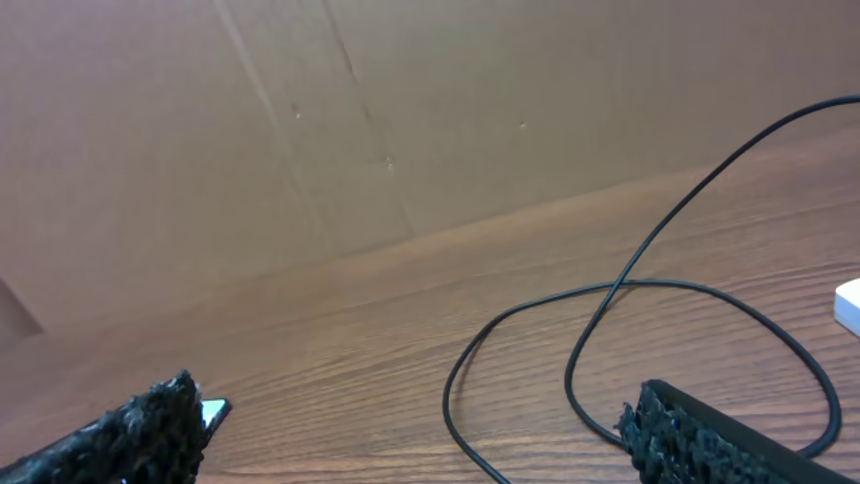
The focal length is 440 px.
Input: do i go right to grab the white adapter? Answer yes or no.
Output: Yes.
Input: How far ahead of the fingertips, in the direction they point, is the white adapter?
Output: 16.7 cm forward.
